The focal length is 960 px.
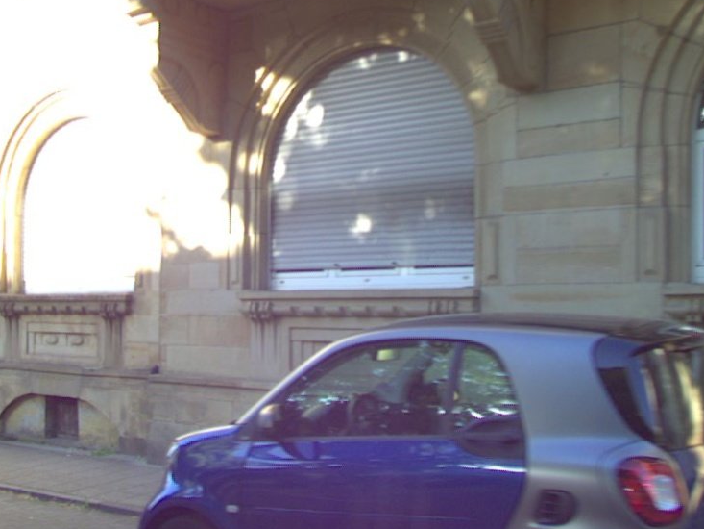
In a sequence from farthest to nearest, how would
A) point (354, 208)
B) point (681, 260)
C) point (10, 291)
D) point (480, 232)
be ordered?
point (10, 291), point (354, 208), point (480, 232), point (681, 260)

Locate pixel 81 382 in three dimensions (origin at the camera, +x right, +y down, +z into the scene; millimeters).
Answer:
(-2952, 1248, 10106)

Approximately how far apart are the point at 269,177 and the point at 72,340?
10.7 ft

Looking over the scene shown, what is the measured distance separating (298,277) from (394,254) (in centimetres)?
99

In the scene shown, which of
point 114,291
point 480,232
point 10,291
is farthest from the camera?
point 10,291

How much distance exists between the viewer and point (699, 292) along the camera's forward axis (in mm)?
6650

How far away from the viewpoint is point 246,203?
878cm

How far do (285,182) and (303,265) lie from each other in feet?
2.48

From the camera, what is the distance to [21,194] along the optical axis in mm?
11224

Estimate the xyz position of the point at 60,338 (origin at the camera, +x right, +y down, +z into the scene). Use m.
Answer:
(-3.29, 0.81, 10.50)

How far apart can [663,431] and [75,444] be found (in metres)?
7.78

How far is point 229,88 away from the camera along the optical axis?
8.87 meters

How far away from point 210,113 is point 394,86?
1.68 metres

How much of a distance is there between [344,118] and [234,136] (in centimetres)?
105

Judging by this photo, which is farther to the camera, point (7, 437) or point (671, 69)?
point (7, 437)

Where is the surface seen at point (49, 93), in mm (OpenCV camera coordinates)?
(-3516, -1934, 10823)

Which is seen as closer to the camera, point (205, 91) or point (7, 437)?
point (205, 91)

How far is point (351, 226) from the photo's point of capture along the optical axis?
331 inches

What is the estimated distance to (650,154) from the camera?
694 centimetres

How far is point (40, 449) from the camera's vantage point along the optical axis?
9.86 metres

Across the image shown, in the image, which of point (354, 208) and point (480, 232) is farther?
point (354, 208)

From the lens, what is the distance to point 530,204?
7309 millimetres

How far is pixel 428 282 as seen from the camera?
8.01 metres
